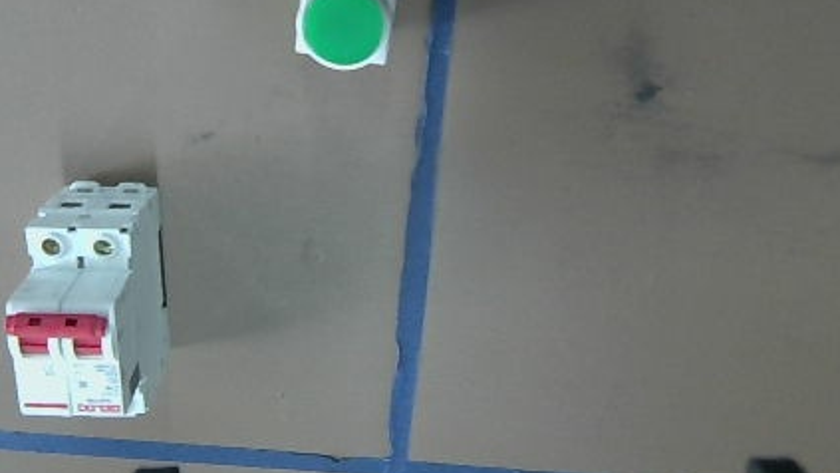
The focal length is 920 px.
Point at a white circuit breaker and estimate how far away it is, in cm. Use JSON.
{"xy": [90, 297], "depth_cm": 29.5}
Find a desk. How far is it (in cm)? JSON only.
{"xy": [698, 273], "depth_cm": 36.8}
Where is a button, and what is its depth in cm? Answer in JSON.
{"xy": [344, 16], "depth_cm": 26.9}
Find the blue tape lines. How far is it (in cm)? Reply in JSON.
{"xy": [429, 169], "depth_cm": 35.2}
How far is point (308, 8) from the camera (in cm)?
26.9
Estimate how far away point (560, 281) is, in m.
0.369
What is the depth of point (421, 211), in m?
0.358
